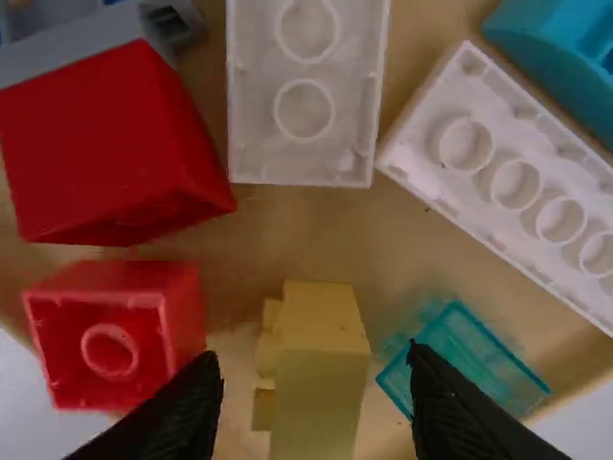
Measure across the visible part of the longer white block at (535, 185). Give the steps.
True span ~ 3.1 cm
Edges: (490, 248), (575, 131)
Span in pixels = sqrt((575 - 490)**2 + (248 - 131)**2) = 145 px
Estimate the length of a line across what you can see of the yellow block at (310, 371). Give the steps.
True span ~ 2.3 cm
Edges: (258, 368), (368, 376)
Span in pixels = sqrt((368 - 258)**2 + (376 - 368)**2) = 110 px
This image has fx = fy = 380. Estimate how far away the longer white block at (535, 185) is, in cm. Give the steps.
Depth = focal length * true span / span in pixels = 380 * 3.1 / 145 = 8.1 cm
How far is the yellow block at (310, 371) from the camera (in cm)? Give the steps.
Depth = focal length * true span / span in pixels = 380 * 2.3 / 110 = 7.9 cm
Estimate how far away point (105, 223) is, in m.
0.070
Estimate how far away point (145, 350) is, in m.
0.083
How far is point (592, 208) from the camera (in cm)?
8.9
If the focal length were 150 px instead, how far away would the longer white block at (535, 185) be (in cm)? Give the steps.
Depth = focal length * true span / span in pixels = 150 * 3.1 / 145 = 3.2 cm
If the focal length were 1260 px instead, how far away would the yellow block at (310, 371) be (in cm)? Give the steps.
Depth = focal length * true span / span in pixels = 1260 * 2.3 / 110 = 26.3 cm
